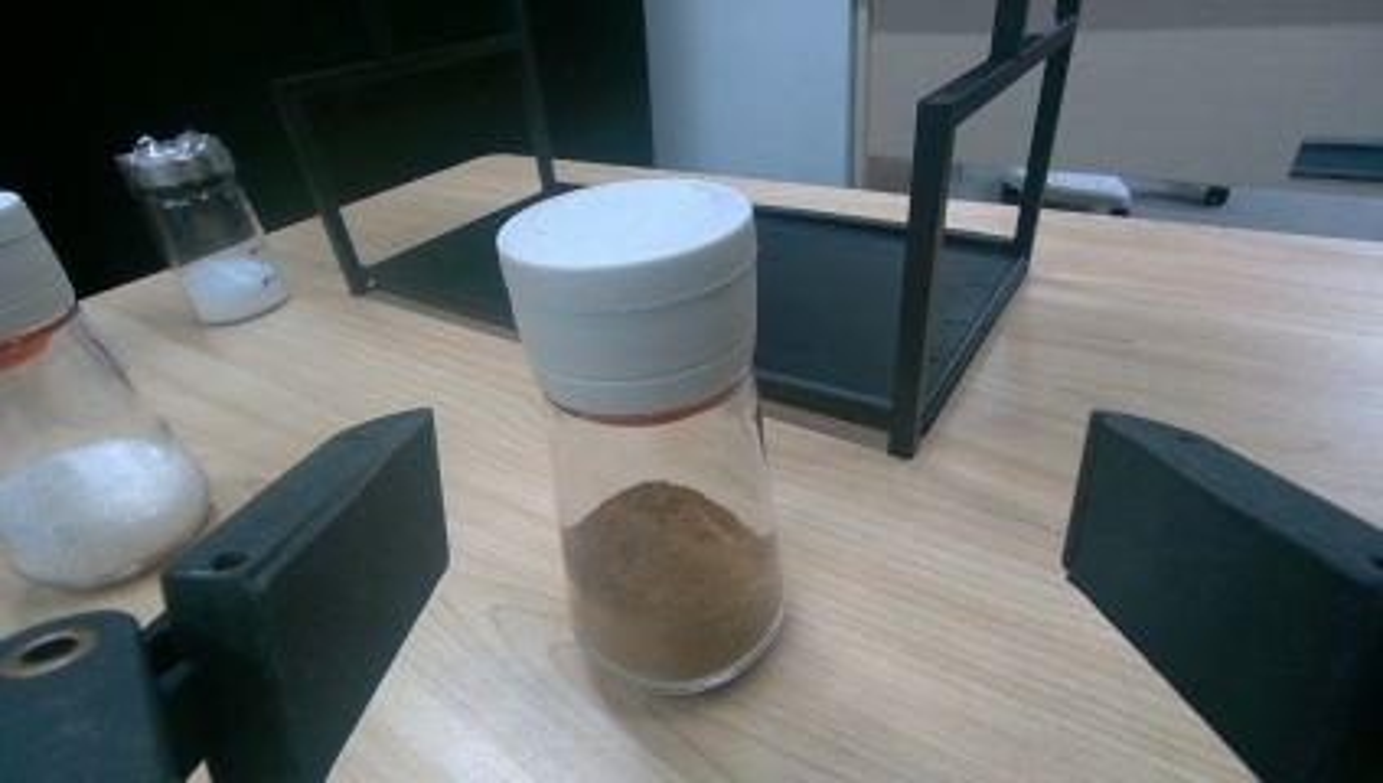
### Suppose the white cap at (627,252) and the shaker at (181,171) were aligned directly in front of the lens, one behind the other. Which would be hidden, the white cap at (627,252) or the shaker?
The shaker

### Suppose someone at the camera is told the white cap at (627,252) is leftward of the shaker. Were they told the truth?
No

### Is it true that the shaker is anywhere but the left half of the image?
No

